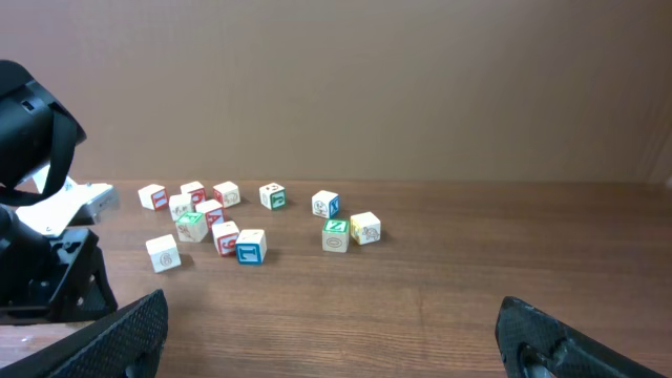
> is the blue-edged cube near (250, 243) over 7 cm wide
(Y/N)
N
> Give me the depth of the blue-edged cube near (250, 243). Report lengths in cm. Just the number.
40.9
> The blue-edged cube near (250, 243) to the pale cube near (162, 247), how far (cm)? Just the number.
10.3
